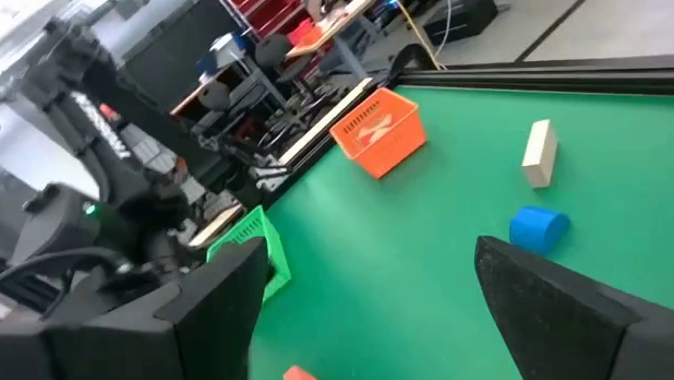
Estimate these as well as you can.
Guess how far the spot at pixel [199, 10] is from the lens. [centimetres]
344.4 cm
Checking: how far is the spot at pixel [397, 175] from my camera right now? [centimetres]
47.5 cm
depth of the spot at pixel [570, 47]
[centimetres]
179.9 cm
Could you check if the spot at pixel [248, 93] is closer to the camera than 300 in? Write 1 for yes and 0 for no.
1
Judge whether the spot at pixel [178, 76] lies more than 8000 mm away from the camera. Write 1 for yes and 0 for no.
0
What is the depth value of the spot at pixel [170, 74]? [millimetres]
3482 mm
